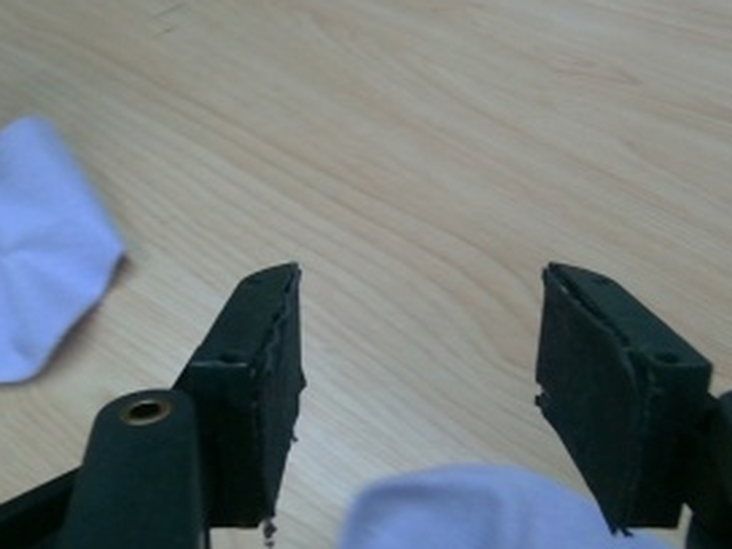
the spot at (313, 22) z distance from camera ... 35.0 centimetres.
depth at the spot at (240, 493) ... 7.5 centimetres.
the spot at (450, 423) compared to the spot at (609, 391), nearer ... The spot at (609, 391).
